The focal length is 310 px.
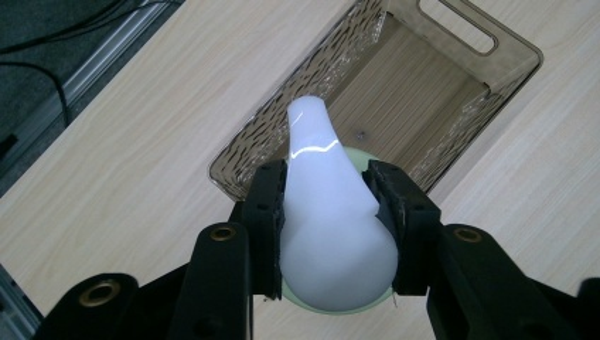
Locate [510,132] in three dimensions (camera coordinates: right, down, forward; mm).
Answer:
(219, -39, 319)

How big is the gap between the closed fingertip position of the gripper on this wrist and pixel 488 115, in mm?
217

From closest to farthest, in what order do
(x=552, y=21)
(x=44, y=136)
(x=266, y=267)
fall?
(x=266, y=267) < (x=552, y=21) < (x=44, y=136)

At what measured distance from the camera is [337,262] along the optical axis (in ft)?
0.26

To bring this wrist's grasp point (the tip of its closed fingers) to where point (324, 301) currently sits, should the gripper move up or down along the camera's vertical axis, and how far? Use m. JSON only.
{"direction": "down", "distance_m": 0.026}

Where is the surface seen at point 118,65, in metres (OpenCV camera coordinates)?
(-0.633, -0.363, 1.060)

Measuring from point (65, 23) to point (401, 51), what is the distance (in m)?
1.28

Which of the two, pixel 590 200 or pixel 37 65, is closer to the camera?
pixel 590 200

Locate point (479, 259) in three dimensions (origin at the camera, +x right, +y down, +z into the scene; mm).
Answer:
(36, 18, 62)

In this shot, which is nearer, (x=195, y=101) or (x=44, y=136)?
(x=195, y=101)

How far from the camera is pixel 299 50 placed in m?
0.35

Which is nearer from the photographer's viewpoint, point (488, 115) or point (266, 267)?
point (266, 267)

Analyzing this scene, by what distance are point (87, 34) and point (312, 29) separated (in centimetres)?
111.1

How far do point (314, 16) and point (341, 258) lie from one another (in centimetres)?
34.0

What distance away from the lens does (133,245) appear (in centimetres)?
34.7

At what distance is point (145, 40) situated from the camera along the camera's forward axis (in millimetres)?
1060

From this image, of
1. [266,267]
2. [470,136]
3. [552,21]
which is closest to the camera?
[266,267]

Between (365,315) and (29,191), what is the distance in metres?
0.42

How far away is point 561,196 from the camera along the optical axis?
308 millimetres

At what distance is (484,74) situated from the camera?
315 millimetres

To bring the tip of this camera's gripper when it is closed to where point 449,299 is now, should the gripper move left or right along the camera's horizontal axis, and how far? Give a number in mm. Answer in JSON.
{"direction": "right", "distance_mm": 24}

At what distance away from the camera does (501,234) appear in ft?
1.02

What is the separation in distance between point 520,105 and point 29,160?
1.38 m

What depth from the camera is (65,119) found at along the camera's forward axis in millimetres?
1058

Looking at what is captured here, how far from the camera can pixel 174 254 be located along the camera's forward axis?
341 millimetres

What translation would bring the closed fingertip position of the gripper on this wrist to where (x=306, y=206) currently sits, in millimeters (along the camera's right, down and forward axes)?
(-8, 3, -23)

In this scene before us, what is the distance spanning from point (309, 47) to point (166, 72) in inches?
6.79
